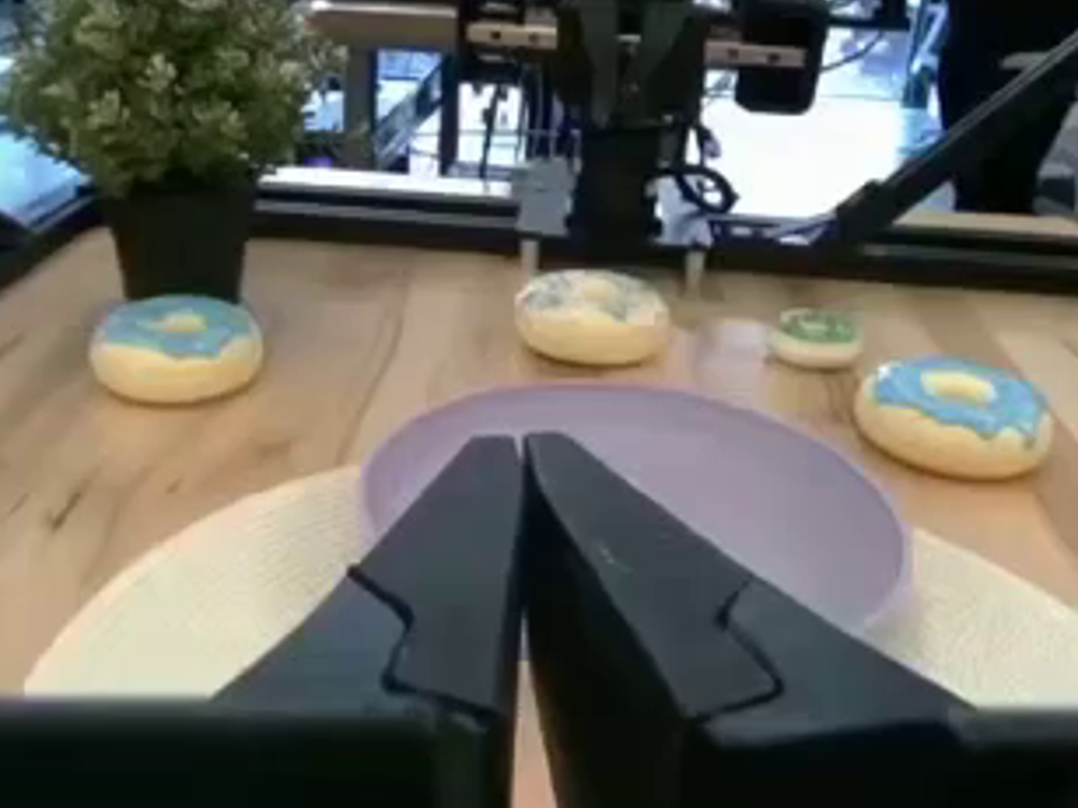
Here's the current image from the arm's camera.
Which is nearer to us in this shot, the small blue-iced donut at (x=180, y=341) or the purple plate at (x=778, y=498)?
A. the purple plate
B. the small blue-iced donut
A
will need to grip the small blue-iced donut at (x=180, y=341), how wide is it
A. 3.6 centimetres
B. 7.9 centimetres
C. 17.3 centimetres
B
